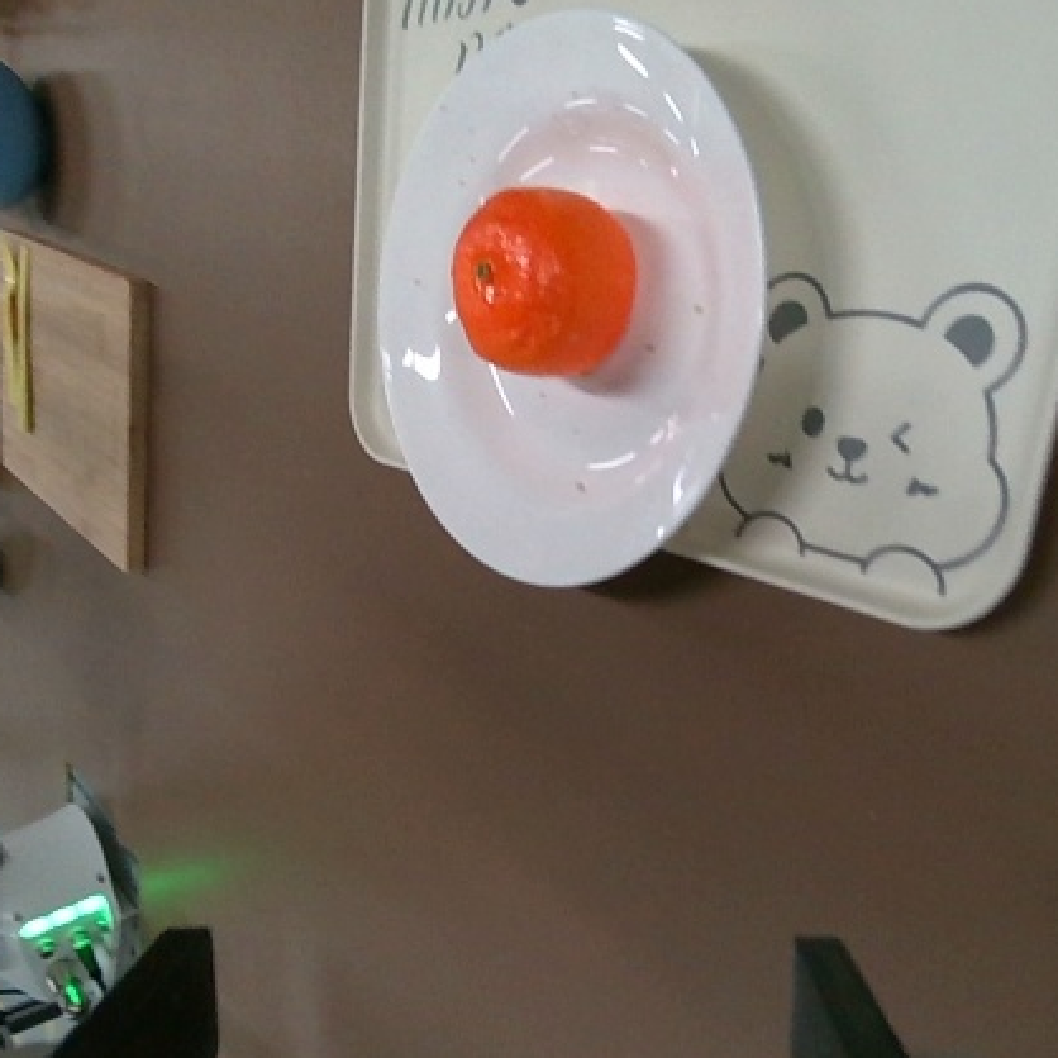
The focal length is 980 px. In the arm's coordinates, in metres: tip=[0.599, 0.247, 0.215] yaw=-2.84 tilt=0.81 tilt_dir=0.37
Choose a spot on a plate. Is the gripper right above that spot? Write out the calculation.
Plate: at (560, 482)
Where the gripper would land: (1035, 699)
Offset right in the picture ~ -0.210 m
Offset up in the picture ~ 0.065 m
Picture right, in the arm's axes = (cos(yaw), sin(yaw)) = (cos(-2.84), sin(-2.84)) = (-0.955, -0.297)
Picture up, in the arm's axes = (-sin(yaw), cos(yaw)) = (0.297, -0.955)
Move = offset right * picture right + offset up * picture up = -0.210 * (-0.955, -0.297) + 0.065 * (0.297, -0.955) = (0.220, 0.000) m
Target = tip + move = (0.599, 0.247) + (0.220, 0.000) = (0.819, 0.247) m
Distance to move = sqrt(0.220**2 + 0.000**2) = 0.220 m
Lined up (within 0.02 m)? 0.220 >= 0.02, so no
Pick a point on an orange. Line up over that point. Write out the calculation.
Orange: at (545, 261)
Where the gripper would land: (1035, 699)
Offset right in the picture ~ -0.163 m
Offset up in the picture ~ 0.150 m
Picture right, in the arm's axes = (cos(yaw), sin(yaw)) = (cos(-2.84), sin(-2.84)) = (-0.955, -0.297)
Picture up, in the arm's axes = (-sin(yaw), cos(yaw)) = (0.297, -0.955)
Move = offset right * picture right + offset up * picture up = -0.163 * (-0.955, -0.297) + 0.150 * (0.297, -0.955) = (0.200, -0.095) m
Target = tip + move = (0.599, 0.247) + (0.200, -0.095) = (0.799, 0.152) m
Distance to move = sqrt(0.200**2 + (-0.095)**2) = 0.221 m
Lined up already (within 0.02 m)? 0.221 >= 0.02, so no
